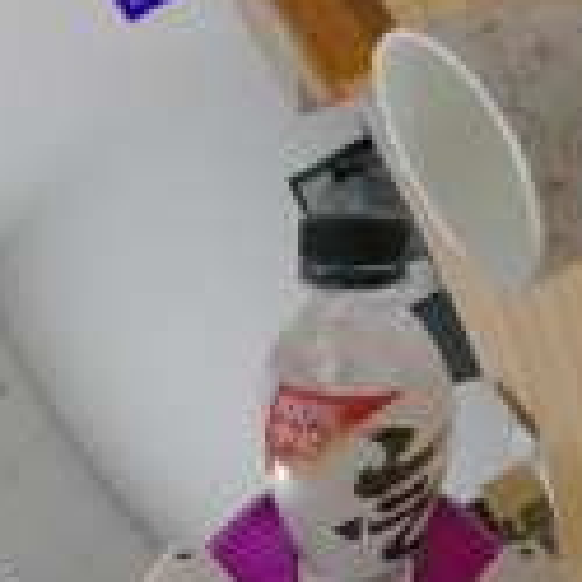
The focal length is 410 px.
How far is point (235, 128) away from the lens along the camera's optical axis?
1566 mm

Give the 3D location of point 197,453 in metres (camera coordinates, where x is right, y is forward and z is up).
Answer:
(-0.490, 1.897, -0.797)

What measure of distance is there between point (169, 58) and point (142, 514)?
89.98 inches

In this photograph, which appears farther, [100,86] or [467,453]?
[467,453]

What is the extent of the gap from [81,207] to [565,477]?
6.358 ft

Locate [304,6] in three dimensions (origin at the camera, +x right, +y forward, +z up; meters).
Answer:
(0.001, 0.266, 0.228)

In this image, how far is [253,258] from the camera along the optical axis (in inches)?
66.03

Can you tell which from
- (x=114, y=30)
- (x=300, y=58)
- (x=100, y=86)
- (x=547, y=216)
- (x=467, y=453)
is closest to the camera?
(x=547, y=216)

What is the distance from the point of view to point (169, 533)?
2.04m

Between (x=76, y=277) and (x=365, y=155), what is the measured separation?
1402 mm

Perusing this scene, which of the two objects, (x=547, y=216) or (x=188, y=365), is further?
(x=188, y=365)

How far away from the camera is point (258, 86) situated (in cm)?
152.2

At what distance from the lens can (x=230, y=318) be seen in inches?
68.41

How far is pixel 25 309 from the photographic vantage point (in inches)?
70.30

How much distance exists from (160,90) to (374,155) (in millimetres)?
936

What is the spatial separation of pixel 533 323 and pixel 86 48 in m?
1.23

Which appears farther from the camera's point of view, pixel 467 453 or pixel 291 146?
pixel 467 453

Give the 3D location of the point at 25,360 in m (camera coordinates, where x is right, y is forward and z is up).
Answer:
(-1.479, 1.847, -0.330)

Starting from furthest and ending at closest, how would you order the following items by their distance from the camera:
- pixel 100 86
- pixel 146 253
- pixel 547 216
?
pixel 146 253 > pixel 100 86 > pixel 547 216

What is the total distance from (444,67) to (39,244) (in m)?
2.06

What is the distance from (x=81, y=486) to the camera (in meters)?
1.79

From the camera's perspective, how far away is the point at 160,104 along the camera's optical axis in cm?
155.4

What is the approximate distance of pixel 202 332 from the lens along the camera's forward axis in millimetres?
1759
